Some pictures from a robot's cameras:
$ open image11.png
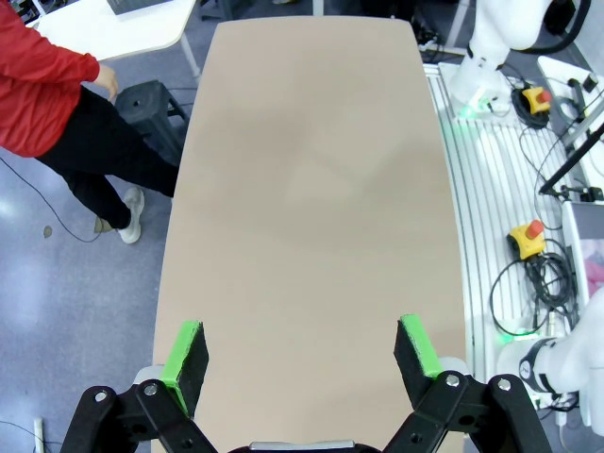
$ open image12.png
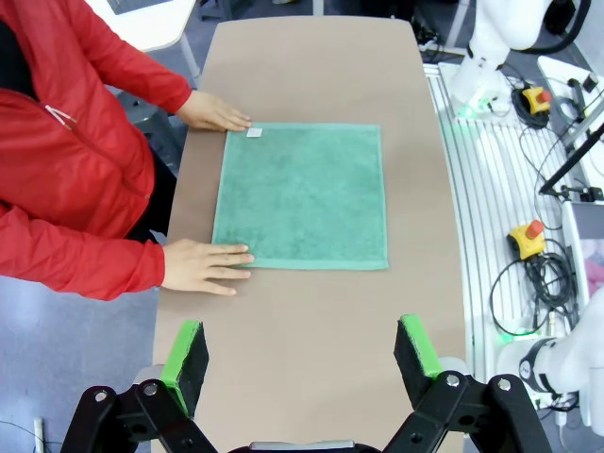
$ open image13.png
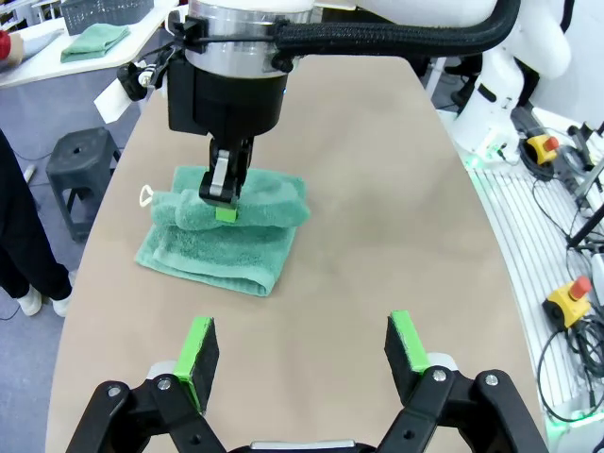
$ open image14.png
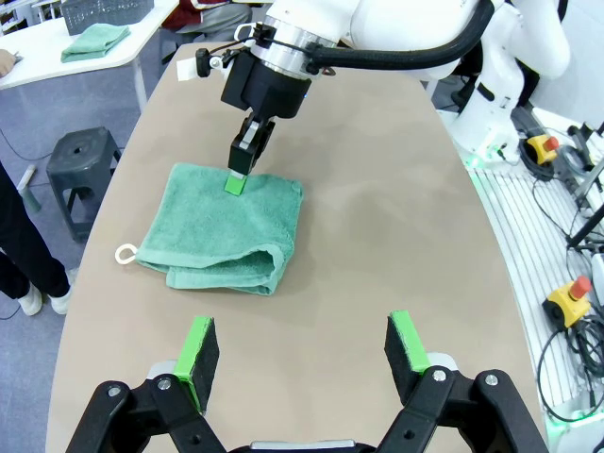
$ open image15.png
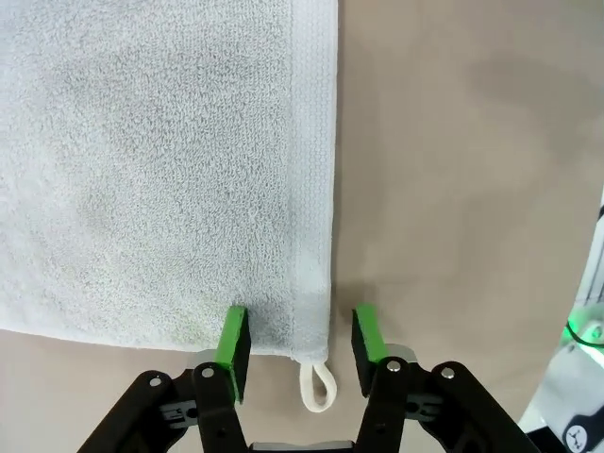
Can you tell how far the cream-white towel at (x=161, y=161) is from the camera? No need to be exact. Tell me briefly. Close to 132 mm.
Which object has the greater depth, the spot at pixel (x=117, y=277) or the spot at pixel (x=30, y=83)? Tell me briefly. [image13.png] The spot at pixel (x=30, y=83), by depth.
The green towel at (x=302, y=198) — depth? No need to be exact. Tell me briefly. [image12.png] About 697 mm.
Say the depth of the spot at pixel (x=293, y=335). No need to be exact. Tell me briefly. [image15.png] Close to 161 mm.
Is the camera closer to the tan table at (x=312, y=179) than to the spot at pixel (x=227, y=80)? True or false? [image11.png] True.
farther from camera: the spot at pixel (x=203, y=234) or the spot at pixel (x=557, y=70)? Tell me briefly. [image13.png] The spot at pixel (x=557, y=70), I'd say.
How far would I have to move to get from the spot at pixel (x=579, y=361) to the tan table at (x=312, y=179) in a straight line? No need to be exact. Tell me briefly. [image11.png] roughly 636 mm
